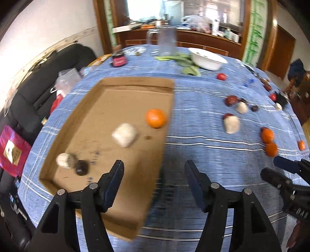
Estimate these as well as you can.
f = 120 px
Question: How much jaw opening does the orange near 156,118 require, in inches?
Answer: Probably around 1.5 in.

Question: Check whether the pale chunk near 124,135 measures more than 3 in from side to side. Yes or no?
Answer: No.

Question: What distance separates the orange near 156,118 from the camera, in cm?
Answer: It's 20.3 cm away.

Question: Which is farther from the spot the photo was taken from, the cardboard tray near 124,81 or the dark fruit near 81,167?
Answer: I think the cardboard tray.

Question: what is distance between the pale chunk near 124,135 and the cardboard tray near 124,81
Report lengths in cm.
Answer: About 17.4 cm.

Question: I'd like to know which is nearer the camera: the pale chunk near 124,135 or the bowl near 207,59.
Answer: It's the pale chunk.

